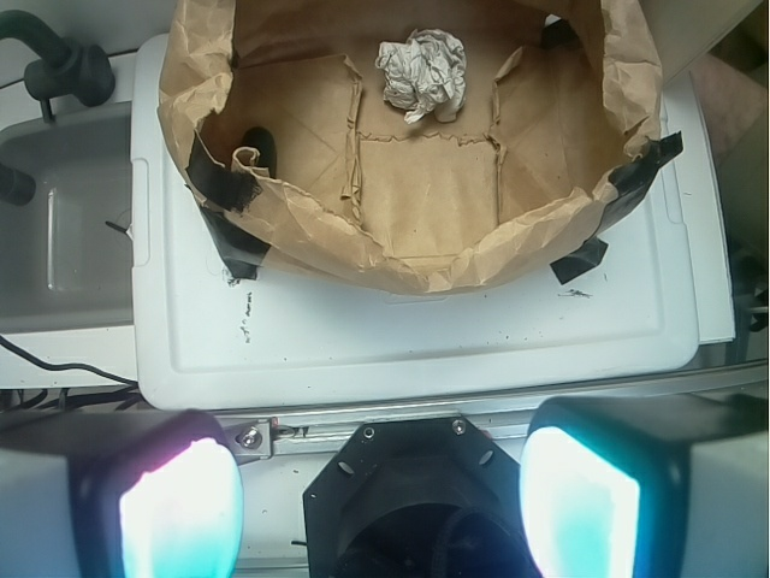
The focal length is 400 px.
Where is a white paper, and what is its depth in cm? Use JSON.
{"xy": [422, 71], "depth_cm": 26.0}
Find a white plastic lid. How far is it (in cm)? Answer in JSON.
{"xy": [398, 330], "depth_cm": 28.6}
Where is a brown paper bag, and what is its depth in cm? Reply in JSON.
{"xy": [421, 258], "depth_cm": 28.4}
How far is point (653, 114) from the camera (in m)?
0.178
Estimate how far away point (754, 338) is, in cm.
28.7
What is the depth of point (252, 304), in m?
0.291
